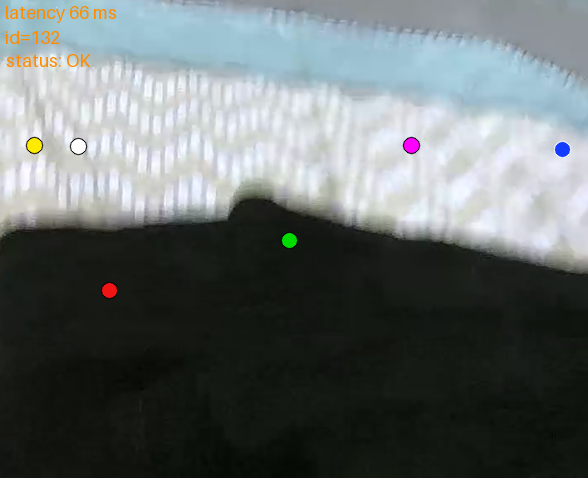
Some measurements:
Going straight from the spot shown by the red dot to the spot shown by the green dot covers 6 centimetres.
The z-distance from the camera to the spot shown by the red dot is 20 centimetres.
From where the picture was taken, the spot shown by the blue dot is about 39 centimetres away.
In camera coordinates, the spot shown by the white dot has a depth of 29 centimetres.
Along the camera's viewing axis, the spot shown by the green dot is 22 centimetres out.
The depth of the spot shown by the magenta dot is 36 centimetres.
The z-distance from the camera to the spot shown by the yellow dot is 28 centimetres.
